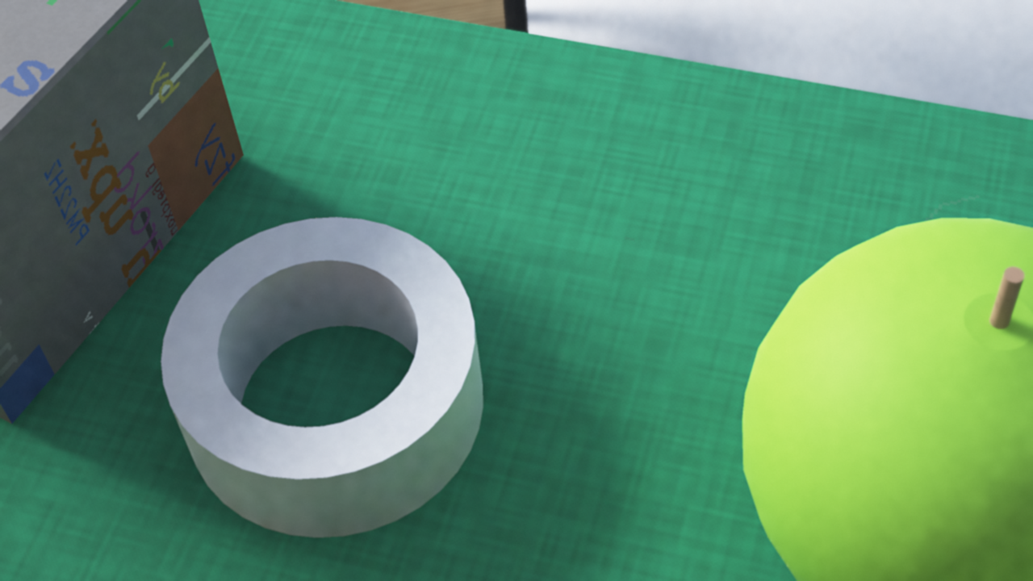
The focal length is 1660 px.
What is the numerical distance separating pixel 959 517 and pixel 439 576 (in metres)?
0.087

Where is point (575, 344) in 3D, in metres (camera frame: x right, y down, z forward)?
(0.010, 0.009, 0.283)

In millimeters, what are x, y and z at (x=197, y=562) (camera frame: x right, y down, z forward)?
(-51, 43, 262)

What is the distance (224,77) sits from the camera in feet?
1.063

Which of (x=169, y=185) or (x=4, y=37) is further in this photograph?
(x=169, y=185)

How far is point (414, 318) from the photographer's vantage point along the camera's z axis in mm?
268

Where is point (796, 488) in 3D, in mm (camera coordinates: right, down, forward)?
(37, 26, 220)

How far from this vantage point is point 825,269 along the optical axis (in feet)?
0.771

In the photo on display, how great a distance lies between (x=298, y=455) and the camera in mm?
251

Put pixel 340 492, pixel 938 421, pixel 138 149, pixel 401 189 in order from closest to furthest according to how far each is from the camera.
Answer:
pixel 938 421, pixel 340 492, pixel 138 149, pixel 401 189

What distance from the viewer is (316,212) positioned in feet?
0.993

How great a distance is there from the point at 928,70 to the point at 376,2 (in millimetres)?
498

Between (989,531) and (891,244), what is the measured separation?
43 millimetres

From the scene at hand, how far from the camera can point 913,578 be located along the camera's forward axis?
212mm

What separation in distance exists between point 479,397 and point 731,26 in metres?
1.178

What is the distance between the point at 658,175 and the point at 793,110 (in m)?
0.030

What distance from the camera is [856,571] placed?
21.7 cm

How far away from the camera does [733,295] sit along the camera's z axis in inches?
11.29

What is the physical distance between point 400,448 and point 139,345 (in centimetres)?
6.2

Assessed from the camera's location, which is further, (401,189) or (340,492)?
(401,189)

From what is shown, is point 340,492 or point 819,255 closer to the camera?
point 340,492

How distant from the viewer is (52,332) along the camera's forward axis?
27.9cm

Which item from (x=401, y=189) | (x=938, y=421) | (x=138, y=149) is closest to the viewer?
(x=938, y=421)
